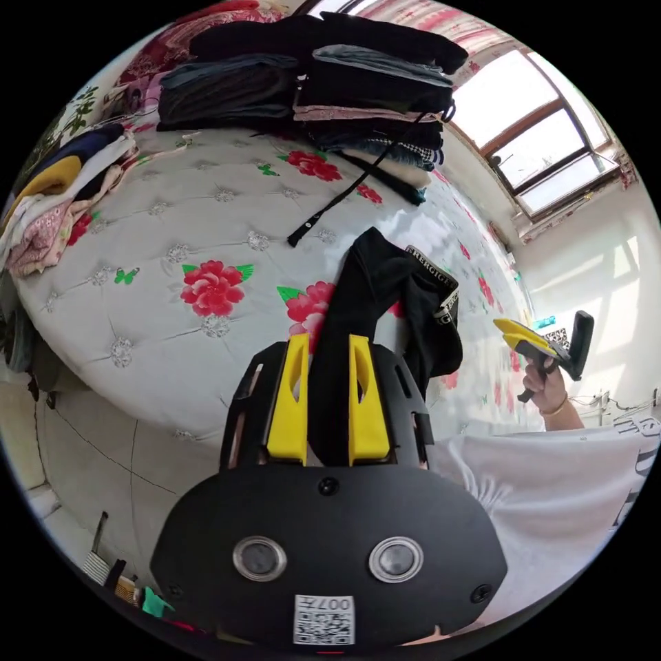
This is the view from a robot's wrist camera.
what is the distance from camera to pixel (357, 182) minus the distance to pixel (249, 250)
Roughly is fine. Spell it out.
one hundred sixty-three millimetres

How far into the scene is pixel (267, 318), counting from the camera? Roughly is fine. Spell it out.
two hundred twenty-five millimetres

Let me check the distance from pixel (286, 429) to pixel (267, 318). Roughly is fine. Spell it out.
one hundred seventy-eight millimetres

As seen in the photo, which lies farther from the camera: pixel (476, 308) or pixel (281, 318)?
pixel (476, 308)

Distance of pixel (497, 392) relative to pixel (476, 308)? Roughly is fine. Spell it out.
two hundred seventy-four millimetres

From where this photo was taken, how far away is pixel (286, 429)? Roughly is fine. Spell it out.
sixty-seven millimetres

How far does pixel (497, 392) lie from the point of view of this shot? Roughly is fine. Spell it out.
four hundred fifty-four millimetres

